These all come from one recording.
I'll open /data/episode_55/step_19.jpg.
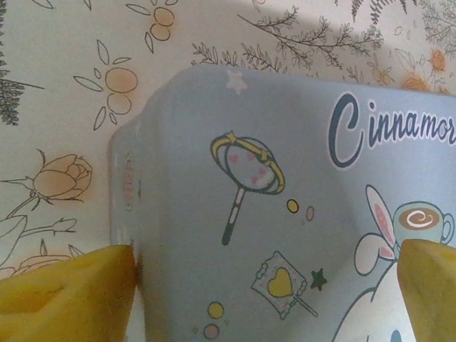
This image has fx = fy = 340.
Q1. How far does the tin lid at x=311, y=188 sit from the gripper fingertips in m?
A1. ~0.023 m

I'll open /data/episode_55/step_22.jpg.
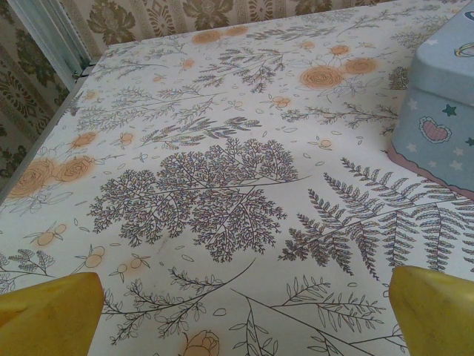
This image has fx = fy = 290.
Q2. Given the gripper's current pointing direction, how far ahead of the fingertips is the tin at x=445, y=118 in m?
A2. ~0.084 m

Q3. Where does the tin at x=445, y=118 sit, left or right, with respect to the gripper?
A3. right

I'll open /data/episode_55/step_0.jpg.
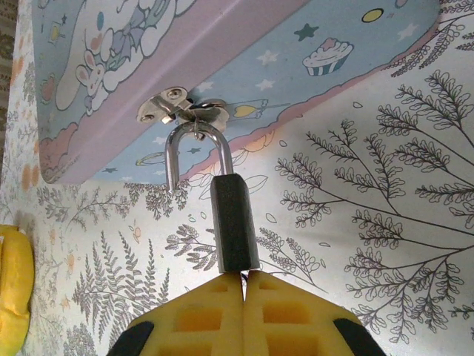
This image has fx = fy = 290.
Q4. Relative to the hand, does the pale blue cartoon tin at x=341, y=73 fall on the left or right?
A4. right

